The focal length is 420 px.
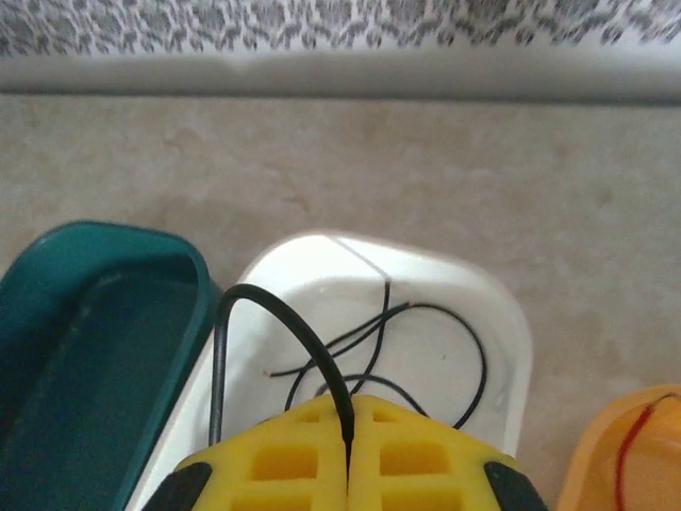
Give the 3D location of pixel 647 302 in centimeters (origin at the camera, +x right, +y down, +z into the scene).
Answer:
(18.8, 2.6, 25.4)

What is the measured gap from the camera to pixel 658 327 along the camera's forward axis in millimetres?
247

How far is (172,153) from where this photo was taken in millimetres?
405

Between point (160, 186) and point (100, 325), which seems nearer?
point (100, 325)

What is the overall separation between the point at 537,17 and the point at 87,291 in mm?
404

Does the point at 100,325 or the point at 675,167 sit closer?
the point at 675,167

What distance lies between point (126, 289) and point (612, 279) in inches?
13.93

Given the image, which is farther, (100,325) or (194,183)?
(194,183)

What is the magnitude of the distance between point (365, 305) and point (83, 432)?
0.717ft

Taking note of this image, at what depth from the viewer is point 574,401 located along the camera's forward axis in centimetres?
23.9

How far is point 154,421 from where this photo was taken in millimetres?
218

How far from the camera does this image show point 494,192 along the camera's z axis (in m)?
0.311

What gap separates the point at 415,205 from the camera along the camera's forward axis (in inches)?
12.60

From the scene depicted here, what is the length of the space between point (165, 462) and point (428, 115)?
0.316 meters

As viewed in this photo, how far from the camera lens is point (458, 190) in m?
0.318

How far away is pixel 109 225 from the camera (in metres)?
0.289

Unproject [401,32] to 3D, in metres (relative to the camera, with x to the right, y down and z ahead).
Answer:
(0.050, -0.187, 0.341)

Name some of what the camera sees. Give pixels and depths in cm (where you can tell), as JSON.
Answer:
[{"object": "white bin", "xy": [509, 319], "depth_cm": 20.8}, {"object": "black cable", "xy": [279, 310]}]
